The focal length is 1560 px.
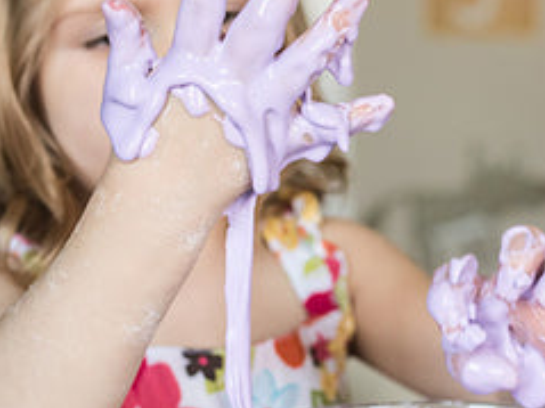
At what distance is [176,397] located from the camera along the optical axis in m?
1.13

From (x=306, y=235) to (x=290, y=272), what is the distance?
0.11ft

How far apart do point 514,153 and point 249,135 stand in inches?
117

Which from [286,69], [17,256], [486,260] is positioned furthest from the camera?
[486,260]

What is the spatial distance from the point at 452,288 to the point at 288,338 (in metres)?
0.47

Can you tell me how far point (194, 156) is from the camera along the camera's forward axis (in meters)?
0.65

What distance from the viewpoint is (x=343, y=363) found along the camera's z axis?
1222 mm

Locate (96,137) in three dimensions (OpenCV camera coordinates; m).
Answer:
(-0.12, -0.04, 1.05)

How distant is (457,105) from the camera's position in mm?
3569

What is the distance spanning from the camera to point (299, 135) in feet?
2.17

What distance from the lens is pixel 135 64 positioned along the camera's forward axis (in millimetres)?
642

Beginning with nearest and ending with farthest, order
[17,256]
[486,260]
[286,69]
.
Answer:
[286,69]
[17,256]
[486,260]

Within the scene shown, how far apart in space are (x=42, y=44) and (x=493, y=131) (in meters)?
2.58

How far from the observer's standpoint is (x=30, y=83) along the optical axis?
1.10 meters

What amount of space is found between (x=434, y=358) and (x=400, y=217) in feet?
7.96

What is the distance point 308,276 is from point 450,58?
2.44 meters

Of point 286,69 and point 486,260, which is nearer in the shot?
point 286,69

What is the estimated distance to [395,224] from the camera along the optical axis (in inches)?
139

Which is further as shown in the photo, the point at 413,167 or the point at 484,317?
the point at 413,167

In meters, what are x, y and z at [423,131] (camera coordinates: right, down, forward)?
(0.34, -0.17, 3.57)

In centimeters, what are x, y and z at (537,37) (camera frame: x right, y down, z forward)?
(60, -38, 355)

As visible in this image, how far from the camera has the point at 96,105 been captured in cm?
103

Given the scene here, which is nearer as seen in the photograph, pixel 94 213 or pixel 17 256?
pixel 94 213
